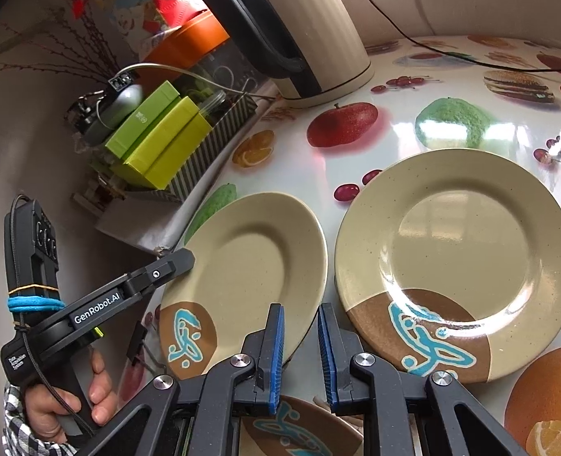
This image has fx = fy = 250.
Operator: When you look at this picture and think about how far things are from the camera, which would you say is nearer, the spot at (338, 281) or the spot at (317, 173)?
Robot: The spot at (338, 281).
Operator: Ranking the spot at (408, 196) and the spot at (332, 127) by distance from the camera, which comes out farther?
Robot: The spot at (332, 127).
Operator: From this vantage point, how far off is the spot at (303, 37)? (in metres)
Robot: 0.232 metres.
Operator: Find which of the spot at (250, 65) and the spot at (331, 34) lies farther from the camera.
Robot: The spot at (250, 65).
Operator: how far is the spot at (250, 65) from the spot at (408, 196) in real life
(in metres)
Robot: 0.494 metres.
